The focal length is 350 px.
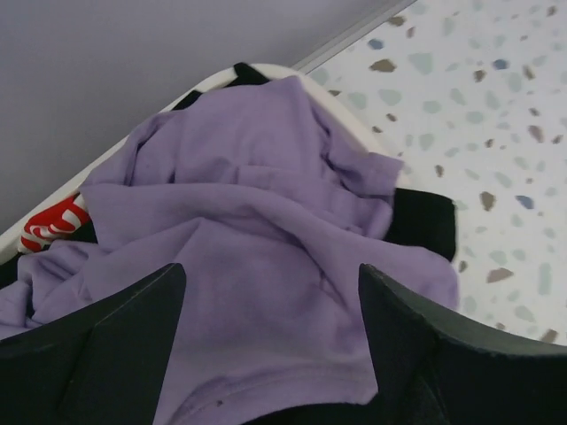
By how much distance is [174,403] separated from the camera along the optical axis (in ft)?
0.646

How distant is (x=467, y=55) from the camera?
0.359 meters

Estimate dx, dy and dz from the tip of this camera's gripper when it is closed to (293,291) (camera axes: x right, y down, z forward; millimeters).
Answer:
(11, 20, 51)

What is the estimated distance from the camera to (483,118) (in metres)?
0.351

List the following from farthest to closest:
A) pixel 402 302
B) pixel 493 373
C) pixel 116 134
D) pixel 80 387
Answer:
pixel 116 134 → pixel 402 302 → pixel 80 387 → pixel 493 373

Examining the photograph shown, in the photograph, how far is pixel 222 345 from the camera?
199 mm

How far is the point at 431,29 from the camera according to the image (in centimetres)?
36.2

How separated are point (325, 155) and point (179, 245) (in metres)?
0.125

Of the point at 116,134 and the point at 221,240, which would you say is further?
the point at 116,134

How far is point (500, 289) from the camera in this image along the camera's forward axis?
0.331 metres

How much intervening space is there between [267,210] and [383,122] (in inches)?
8.35

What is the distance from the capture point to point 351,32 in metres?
0.364

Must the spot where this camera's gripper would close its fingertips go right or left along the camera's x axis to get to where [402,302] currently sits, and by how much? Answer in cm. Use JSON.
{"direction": "right", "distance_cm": 4.1}

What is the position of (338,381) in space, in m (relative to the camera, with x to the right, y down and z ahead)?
(0.030, 0.099, 0.205)

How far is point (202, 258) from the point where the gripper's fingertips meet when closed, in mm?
63

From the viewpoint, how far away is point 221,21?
0.869ft

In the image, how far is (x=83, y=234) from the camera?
243 millimetres

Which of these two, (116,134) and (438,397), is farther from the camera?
(116,134)

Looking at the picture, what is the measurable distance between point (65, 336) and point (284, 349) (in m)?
0.143

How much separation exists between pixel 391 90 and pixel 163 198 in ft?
0.864

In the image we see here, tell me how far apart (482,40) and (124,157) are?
1.216 ft

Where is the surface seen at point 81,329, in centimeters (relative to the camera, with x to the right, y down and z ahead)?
(-4.8, 2.7, 7.9)

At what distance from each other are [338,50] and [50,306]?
33.9 centimetres

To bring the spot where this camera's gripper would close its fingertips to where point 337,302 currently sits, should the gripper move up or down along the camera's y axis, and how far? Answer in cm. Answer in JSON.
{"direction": "down", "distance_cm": 2.6}

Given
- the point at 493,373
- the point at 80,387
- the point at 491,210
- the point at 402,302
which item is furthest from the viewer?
the point at 491,210

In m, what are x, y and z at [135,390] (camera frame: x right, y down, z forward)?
(-0.045, 0.051, 0.100)

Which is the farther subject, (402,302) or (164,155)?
(164,155)
